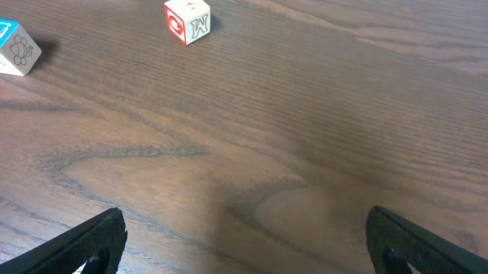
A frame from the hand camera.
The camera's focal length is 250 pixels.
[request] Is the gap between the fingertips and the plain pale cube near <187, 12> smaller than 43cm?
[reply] yes
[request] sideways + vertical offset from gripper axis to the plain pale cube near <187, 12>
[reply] left 4.9cm and up 8.0cm
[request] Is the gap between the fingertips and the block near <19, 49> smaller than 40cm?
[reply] yes
